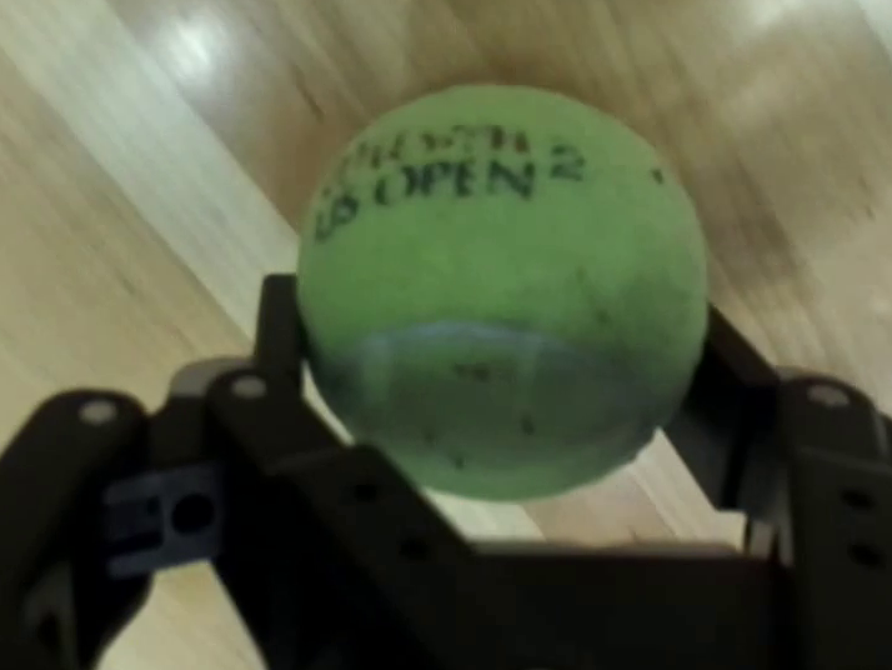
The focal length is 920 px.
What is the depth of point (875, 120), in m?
0.16
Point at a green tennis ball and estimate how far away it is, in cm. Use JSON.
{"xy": [504, 260], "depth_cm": 11.7}
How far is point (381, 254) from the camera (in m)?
0.12
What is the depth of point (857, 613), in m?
0.08
